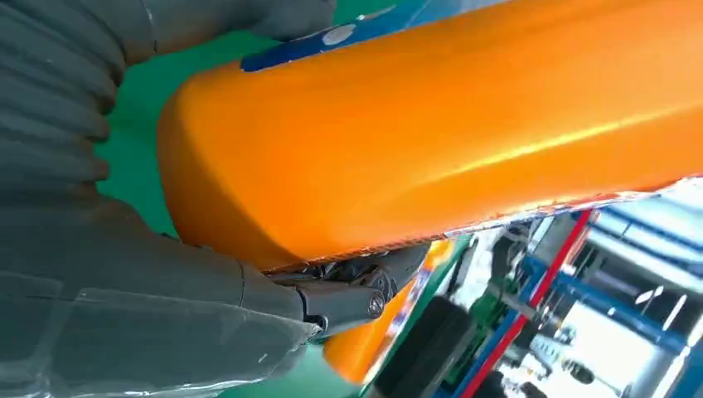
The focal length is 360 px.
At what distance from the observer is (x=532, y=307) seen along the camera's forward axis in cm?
229.2

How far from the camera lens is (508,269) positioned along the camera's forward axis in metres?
1.09

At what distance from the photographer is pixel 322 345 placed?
0.51 m

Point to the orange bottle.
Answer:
[448, 116]

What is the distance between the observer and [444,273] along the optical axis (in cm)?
77.6
